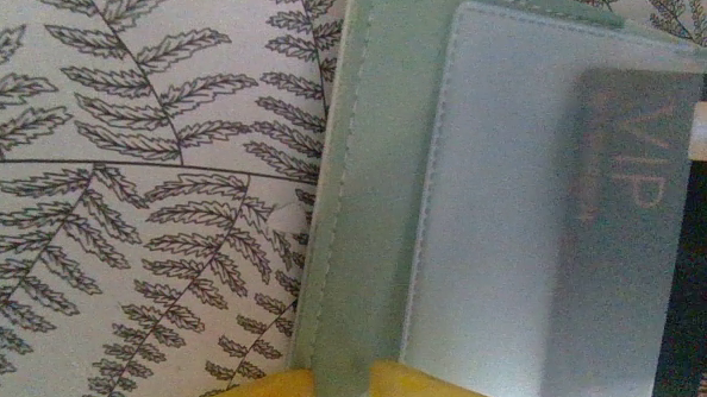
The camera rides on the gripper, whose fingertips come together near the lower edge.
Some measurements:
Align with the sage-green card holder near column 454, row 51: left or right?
Right.
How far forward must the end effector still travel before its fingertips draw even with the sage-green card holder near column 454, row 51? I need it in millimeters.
25 mm.
